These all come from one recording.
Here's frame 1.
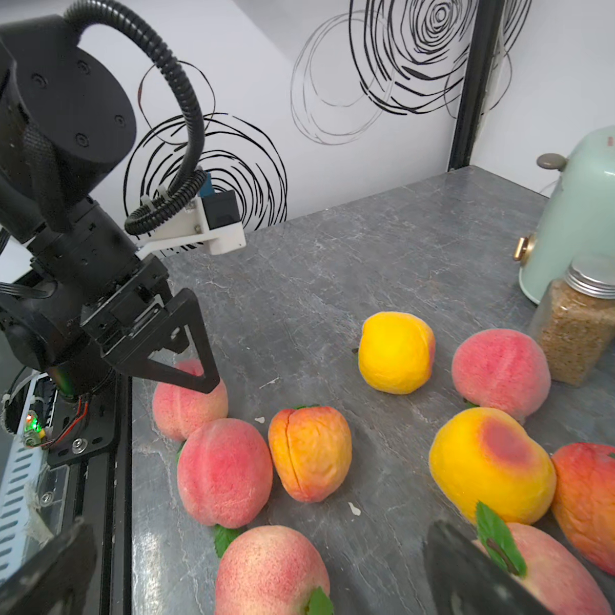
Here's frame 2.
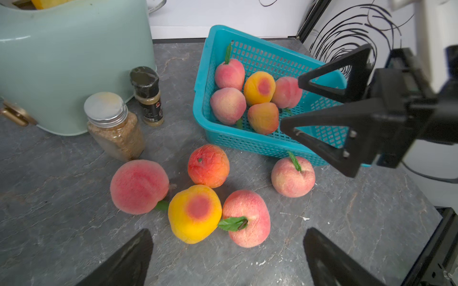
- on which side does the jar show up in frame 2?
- Left
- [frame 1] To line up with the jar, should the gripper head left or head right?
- Right
